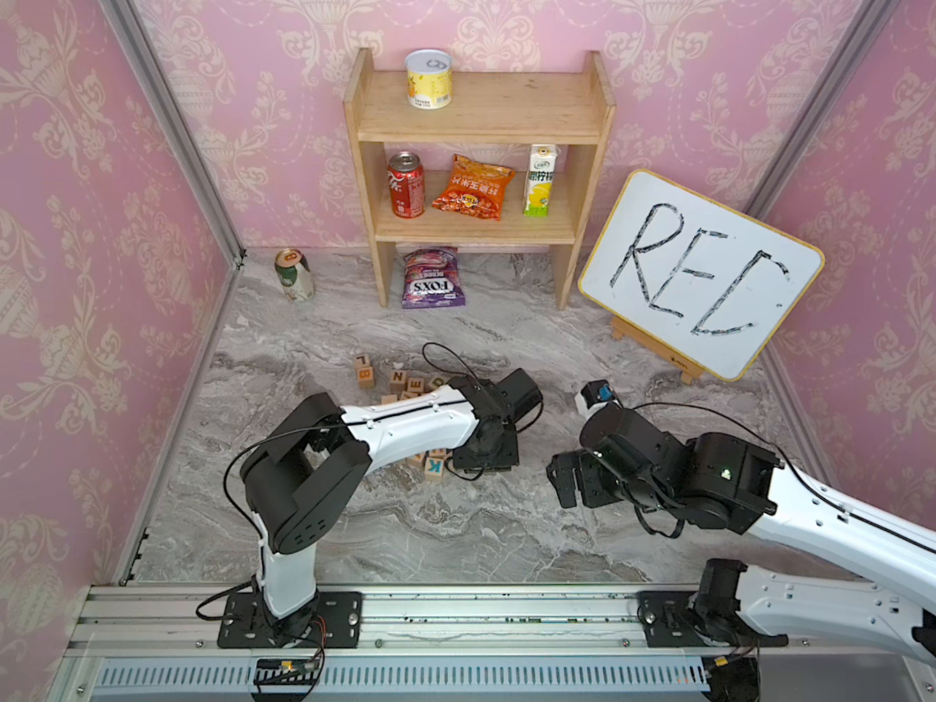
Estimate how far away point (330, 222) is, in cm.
118.9
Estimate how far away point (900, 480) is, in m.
0.806
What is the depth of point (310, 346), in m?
1.064
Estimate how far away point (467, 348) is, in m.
1.061
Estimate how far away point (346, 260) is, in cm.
121.7
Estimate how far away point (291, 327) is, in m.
1.091
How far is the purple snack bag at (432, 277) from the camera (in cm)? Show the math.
Opposite edges: (404, 279), (459, 275)
Real size ≈ 12.3 cm
Apparent size = √((459 − 404)² + (279 − 275)²) = 55 px
Focal length ≈ 520 px
Depth = focal length × real size ÷ apparent size = 520 × 12.3 ÷ 55 = 116.3 cm
